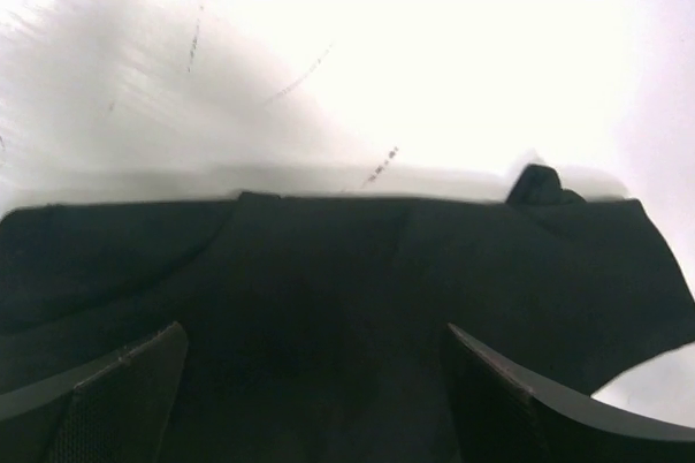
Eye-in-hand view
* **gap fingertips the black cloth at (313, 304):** 5 cm.
